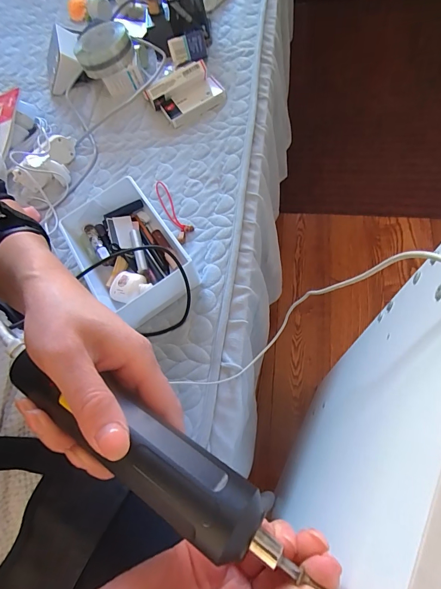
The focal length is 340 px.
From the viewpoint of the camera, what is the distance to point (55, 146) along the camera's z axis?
0.683 m

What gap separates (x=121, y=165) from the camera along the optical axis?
68.6 centimetres

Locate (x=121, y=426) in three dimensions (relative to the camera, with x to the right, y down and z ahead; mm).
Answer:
(-49, 65, 166)

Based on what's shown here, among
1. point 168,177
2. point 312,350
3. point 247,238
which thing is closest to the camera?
point 247,238

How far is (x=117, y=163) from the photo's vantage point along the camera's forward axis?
69.0 centimetres

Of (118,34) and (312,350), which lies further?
(312,350)

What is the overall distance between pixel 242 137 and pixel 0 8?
0.973 meters

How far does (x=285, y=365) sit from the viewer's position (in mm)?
887

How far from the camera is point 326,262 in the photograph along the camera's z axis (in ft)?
3.268

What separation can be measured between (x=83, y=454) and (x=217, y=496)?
0.260ft

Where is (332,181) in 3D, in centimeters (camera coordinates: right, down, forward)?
(37.2, -37.4, 112.1)

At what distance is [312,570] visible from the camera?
144mm

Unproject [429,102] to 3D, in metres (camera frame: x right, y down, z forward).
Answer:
(0.803, -0.734, 1.299)

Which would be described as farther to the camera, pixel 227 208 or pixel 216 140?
pixel 216 140

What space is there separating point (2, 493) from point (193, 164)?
56.2 centimetres

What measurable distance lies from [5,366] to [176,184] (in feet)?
1.353

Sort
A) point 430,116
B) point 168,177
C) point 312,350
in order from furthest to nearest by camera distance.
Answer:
point 430,116 → point 312,350 → point 168,177

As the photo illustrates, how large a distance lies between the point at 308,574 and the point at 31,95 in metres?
1.058

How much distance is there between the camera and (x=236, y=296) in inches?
20.12

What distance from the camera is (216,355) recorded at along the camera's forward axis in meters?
0.479

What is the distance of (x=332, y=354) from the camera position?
90.4 centimetres

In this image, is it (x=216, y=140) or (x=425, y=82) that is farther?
(x=425, y=82)

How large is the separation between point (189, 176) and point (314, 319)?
524mm
